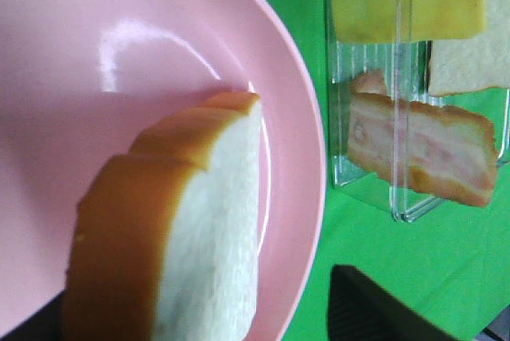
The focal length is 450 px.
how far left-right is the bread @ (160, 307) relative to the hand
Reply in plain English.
For the bread @ (160, 307): 0.4 inches left.
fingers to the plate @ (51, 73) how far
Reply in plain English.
I estimate 3.6 inches.
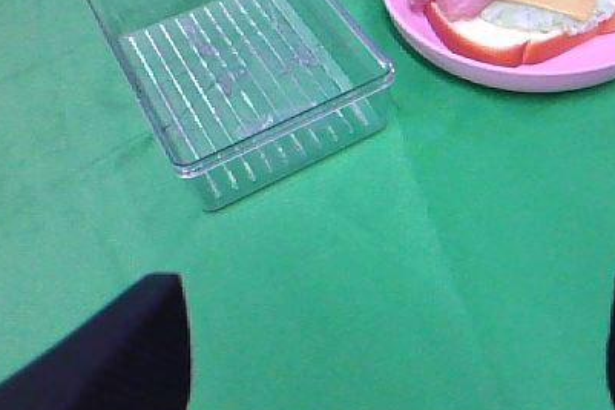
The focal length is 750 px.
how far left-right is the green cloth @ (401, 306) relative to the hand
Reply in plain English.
For the green cloth: 0.2 inches right.
